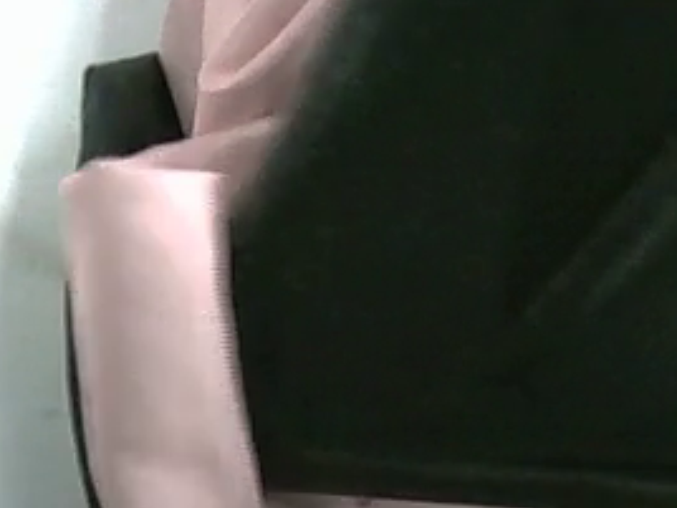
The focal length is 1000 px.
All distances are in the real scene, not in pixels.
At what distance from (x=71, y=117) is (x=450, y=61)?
3.13 inches

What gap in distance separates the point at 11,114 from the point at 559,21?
3.48 inches

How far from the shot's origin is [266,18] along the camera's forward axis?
9.3 cm

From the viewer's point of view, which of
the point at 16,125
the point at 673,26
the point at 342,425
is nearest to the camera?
the point at 673,26

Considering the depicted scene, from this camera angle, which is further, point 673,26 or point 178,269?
point 178,269

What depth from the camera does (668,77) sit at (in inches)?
2.38

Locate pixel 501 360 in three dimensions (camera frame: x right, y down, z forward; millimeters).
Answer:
(12, 8, 72)

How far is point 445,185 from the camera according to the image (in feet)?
0.233

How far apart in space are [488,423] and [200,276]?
1.01 inches

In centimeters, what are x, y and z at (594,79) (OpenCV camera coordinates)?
(1.6, -1.1, 6.3)

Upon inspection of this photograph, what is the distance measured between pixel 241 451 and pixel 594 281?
0.101 feet

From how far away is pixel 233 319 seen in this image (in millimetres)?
81

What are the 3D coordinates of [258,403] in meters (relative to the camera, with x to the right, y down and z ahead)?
(-0.006, 0.012, 0.082)

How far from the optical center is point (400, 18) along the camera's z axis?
6.8 centimetres

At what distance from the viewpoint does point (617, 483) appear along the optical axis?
68mm

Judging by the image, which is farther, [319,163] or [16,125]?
[16,125]

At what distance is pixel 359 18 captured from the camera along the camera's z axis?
69 mm

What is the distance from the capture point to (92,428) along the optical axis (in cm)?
8.1

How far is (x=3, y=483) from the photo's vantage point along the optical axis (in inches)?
5.38

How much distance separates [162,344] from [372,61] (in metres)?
0.028

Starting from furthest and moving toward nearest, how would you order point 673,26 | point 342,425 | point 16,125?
point 16,125
point 342,425
point 673,26

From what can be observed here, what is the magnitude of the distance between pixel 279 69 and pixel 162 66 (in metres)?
0.035

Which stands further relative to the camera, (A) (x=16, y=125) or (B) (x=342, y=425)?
(A) (x=16, y=125)
